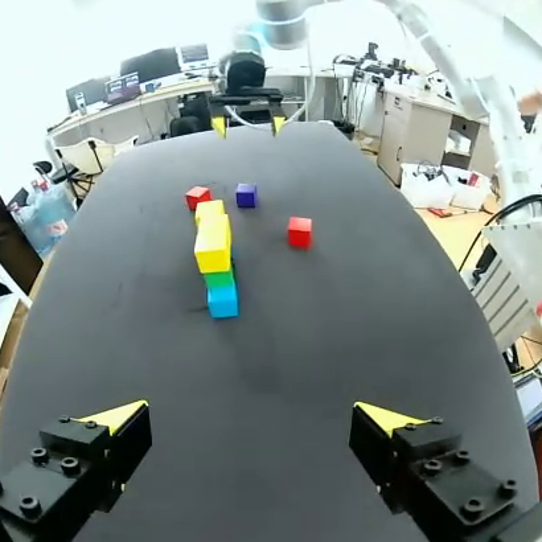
(1) If the picture were rotated 270 degrees clockwise, would the yellow cube located at (214,232) appear below or above the red cube located at (299,233)?
Options: below | above
Solution: below
(2) If you trim the photo inward from its right edge, which gets cut off first, the red cube located at (299,233) or the yellow cube located at (214,232)?
Options: the red cube | the yellow cube
Solution: the red cube
(3) If the camera may only move in a straight line, which of the purple cube located at (246,192) or the yellow cube located at (214,232) is the shorter trip to bump?
Options: the purple cube | the yellow cube
Solution: the yellow cube
